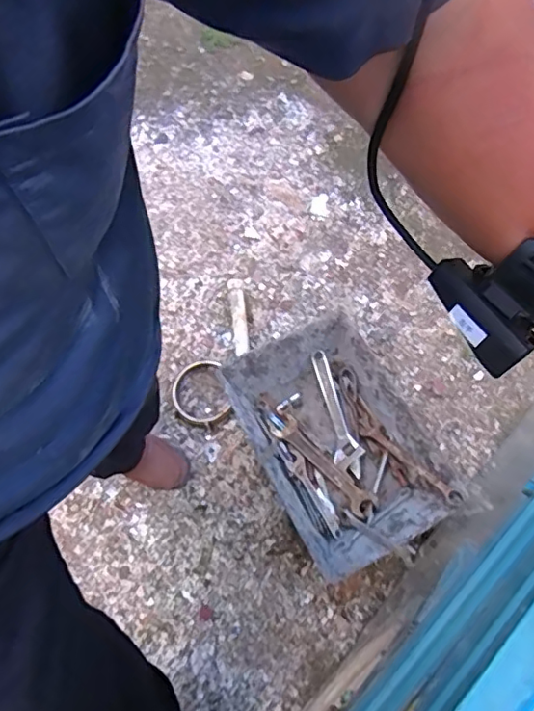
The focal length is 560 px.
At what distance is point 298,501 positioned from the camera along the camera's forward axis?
1122 millimetres

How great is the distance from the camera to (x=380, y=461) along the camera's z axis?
1175mm

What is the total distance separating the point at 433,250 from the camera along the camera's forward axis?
4.512 ft

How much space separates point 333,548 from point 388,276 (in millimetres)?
659

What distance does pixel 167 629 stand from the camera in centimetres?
108.2

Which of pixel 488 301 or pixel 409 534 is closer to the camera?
pixel 488 301

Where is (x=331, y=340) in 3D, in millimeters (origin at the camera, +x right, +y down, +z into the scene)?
(147, -36, 1244)

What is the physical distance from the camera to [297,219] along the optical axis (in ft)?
4.83

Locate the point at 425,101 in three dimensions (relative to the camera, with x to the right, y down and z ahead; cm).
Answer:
(7.3, -11.7, 24.9)

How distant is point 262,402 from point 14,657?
0.77 m

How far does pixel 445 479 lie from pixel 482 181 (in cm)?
90.3

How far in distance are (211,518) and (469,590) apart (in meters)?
0.67

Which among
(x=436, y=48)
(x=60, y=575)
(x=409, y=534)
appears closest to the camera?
(x=436, y=48)

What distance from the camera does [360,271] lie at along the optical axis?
1395 mm

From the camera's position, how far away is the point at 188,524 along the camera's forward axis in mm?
1161

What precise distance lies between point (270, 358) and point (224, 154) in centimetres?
71.2

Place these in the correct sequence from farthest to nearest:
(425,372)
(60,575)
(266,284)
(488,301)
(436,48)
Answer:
1. (266,284)
2. (425,372)
3. (60,575)
4. (488,301)
5. (436,48)

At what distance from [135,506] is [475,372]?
0.79 meters

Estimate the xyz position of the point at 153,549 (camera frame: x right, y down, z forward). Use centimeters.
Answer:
(-21.8, 38.1, 114.5)

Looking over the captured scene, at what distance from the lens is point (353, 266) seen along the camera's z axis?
1400 millimetres

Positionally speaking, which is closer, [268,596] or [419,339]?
[268,596]

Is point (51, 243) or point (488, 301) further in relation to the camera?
point (488, 301)

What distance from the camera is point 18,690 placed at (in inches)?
19.31
